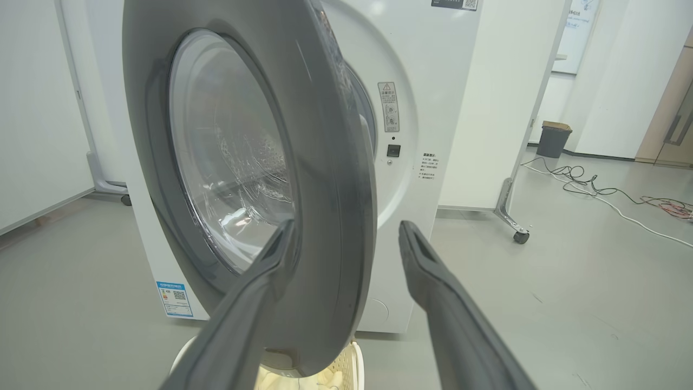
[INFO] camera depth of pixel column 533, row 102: 1.07 metres
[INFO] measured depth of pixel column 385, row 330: 0.64 metres
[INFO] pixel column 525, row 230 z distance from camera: 1.10 metres
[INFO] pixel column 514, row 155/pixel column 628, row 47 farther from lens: pixel column 628, row 47
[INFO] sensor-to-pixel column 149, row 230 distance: 0.52 metres
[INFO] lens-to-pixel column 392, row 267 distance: 0.56 metres
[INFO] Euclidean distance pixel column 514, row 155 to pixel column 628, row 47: 2.68 metres
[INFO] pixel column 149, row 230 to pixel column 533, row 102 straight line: 1.35 metres
